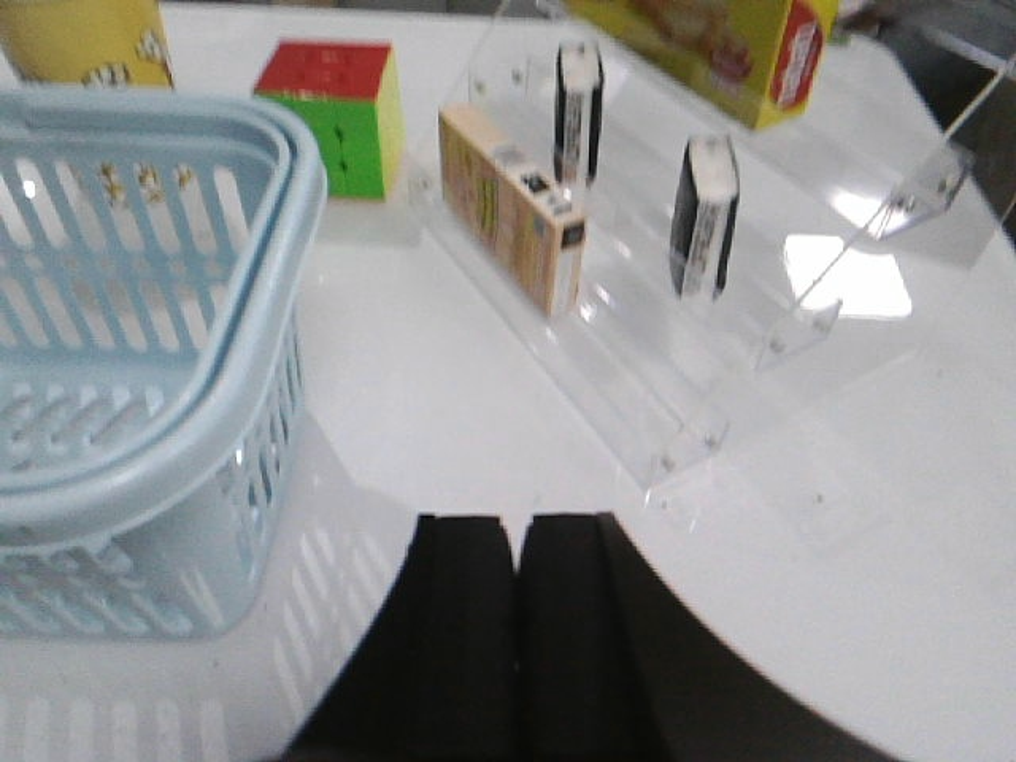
Tip to tip, the tissue measures about 0.08 m.
